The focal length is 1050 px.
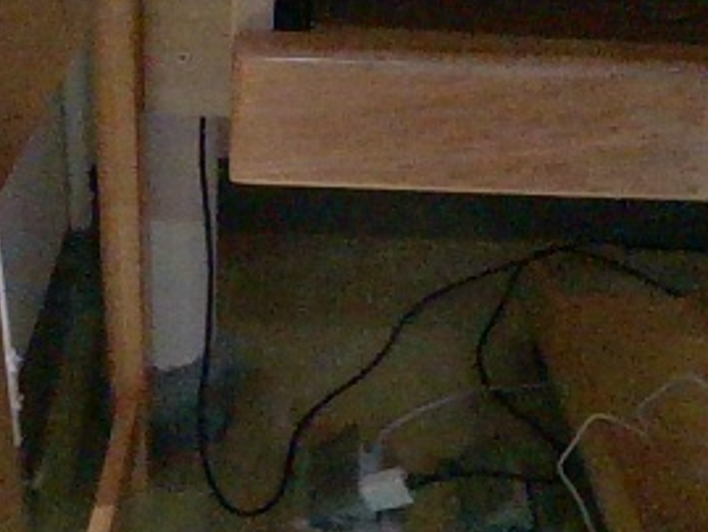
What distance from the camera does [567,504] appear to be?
3.742ft

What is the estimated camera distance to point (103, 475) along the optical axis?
95.0 centimetres

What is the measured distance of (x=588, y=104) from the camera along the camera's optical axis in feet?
1.096

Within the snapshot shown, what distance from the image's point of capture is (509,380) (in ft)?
4.285

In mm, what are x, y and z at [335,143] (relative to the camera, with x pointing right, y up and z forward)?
(-6, 39, 333)

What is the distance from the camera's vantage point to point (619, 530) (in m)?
1.047

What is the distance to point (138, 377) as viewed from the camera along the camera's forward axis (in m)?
1.003

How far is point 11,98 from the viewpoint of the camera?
0.422m

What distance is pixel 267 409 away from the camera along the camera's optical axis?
121.6 cm

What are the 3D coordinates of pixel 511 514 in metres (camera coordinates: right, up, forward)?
(0.162, -0.259, 1.118)

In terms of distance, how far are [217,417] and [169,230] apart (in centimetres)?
31.4

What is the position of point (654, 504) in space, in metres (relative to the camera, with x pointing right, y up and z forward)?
(0.287, -0.230, 1.049)

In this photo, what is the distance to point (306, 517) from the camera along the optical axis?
1082 mm

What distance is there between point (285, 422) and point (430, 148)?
893mm
